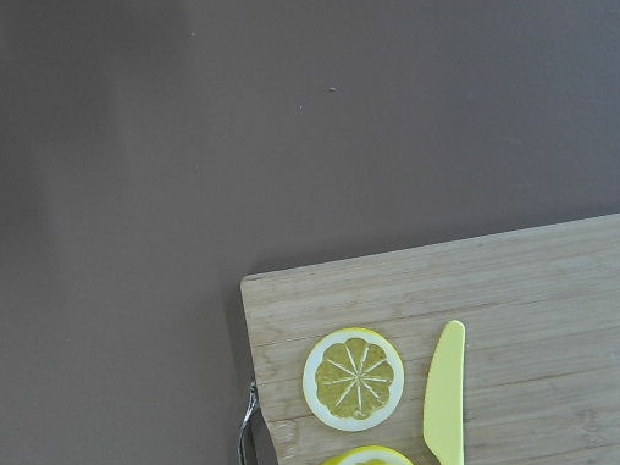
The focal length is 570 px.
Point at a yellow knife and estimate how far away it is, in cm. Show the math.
Position in the image: (444, 380)
Opposite edges: (423, 424), (461, 423)
Size in pixels = sqrt((461 - 423)**2 + (424 - 423)**2) = 38 px
Actual size ~ 2.1 cm
Distance = focal length * actual size / size in pixels = 570 * 2.1 / 38 = 31.5 cm
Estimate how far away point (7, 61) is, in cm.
34.6
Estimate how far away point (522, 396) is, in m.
0.329
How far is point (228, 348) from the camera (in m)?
0.345
